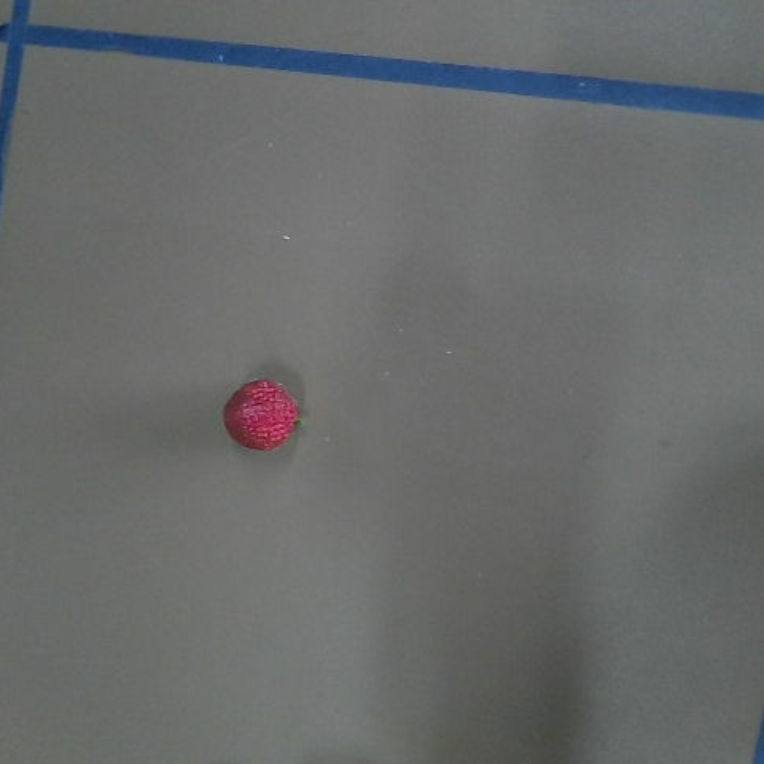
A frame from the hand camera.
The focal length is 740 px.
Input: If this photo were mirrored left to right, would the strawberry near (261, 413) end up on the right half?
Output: yes
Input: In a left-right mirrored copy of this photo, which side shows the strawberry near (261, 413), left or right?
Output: right
